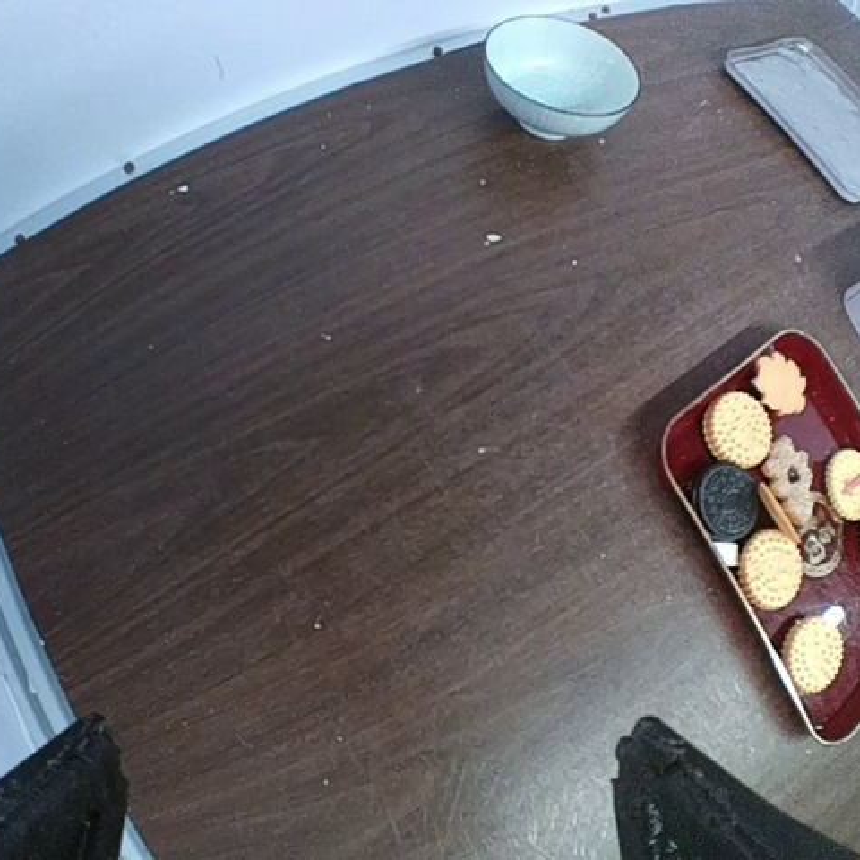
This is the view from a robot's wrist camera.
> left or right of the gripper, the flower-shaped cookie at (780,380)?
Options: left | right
right
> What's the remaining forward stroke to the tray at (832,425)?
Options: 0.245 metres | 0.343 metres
0.245 metres
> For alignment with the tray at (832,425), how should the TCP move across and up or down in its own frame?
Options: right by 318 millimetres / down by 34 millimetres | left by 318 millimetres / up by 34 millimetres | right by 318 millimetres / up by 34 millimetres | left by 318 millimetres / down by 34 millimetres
right by 318 millimetres / down by 34 millimetres
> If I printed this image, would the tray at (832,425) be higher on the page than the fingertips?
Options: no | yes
yes
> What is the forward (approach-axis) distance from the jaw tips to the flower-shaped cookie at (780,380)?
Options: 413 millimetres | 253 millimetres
253 millimetres
